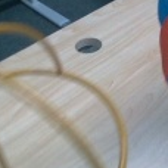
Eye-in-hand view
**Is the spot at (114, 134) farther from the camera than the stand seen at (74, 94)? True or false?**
false

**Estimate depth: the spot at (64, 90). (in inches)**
Depth: 20.0 in.

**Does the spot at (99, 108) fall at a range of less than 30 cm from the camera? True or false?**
false

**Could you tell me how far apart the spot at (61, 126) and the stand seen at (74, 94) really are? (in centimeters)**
Roughly 6.2 cm in a straight line.

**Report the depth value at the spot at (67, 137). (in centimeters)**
43.8 cm or so.

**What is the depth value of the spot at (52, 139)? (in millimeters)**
It's roughly 438 mm from the lens.

